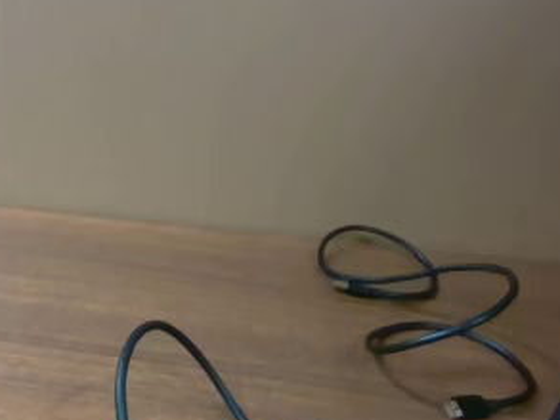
From the camera, how far is the spot at (136, 294)? Give it in centimetres. Format: JSON -> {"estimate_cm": 49}
Relative to the camera, is the spot at (207, 170) nearer than the spot at (167, 312)? Format: JSON -> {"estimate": false}
Estimate, in the real 3D scene, the distance from the spot at (358, 151) to the spot at (111, 176). Give it in centimetres. Format: JSON -> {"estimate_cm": 24}
the spot at (469, 354) vs the spot at (23, 146), which is further away
Format: JSON -> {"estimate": "spot at (23, 146)"}
